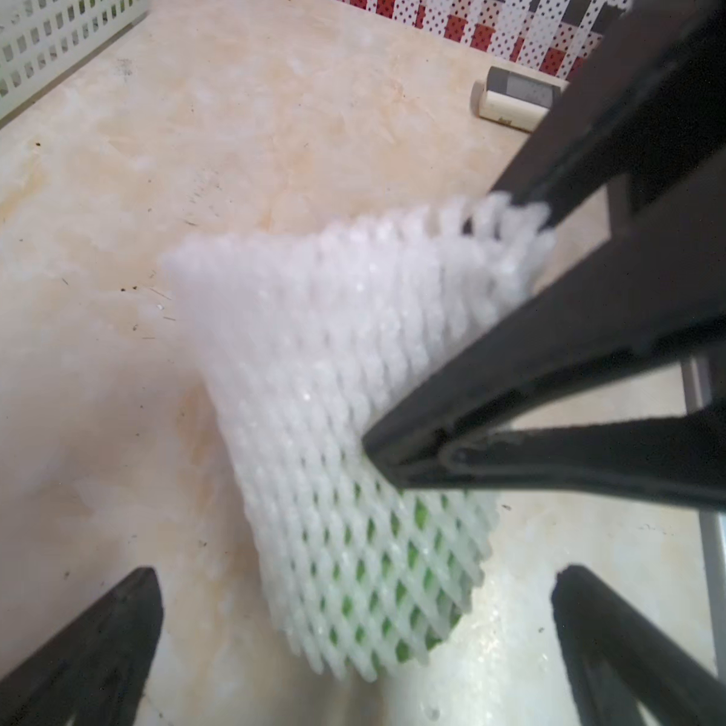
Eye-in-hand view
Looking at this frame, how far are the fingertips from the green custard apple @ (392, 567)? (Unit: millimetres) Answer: 10 mm
